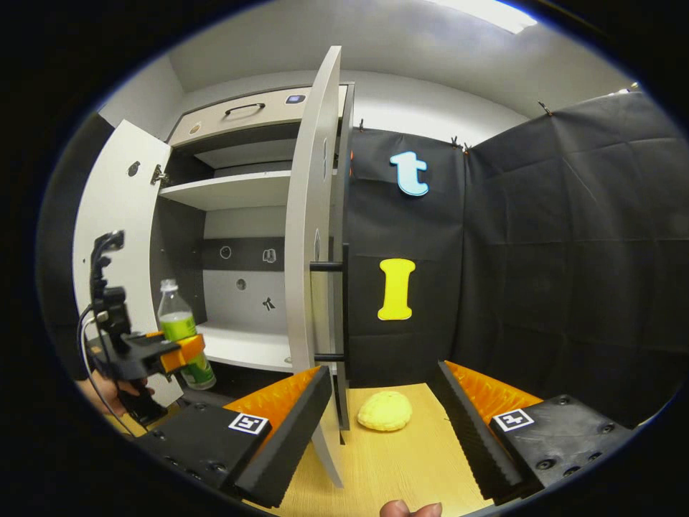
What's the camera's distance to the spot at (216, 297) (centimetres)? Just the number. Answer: 70.9
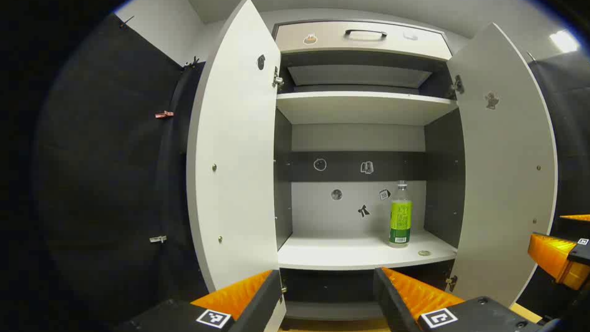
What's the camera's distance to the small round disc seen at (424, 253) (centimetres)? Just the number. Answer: 39.2
